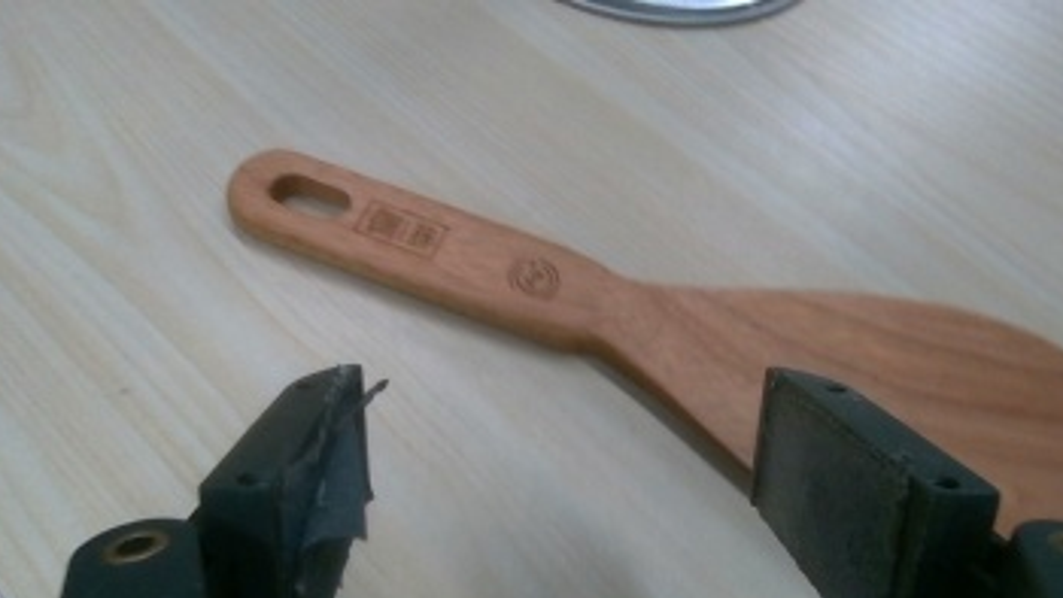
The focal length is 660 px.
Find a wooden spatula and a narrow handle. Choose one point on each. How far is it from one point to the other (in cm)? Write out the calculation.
Wooden spatula: at (1003, 402), depth ≈ 15.5 cm
Narrow handle: at (378, 232), depth ≈ 15.7 cm
Offset in the image plane ≈ 15.3 cm
Depth offset = 15.7 − 15.5 = 0.2 cm
Straight-line distance = √(offset in the image plane² + depth offset²) = √(15.3² + 0.2²) = 15.3 cm
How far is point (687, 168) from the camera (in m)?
0.191
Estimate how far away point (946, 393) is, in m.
0.156
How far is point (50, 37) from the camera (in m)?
0.187
